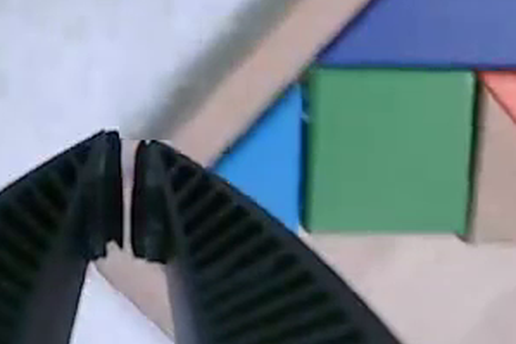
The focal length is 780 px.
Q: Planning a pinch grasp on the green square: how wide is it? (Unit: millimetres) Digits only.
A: 37
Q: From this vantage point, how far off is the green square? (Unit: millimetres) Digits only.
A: 162
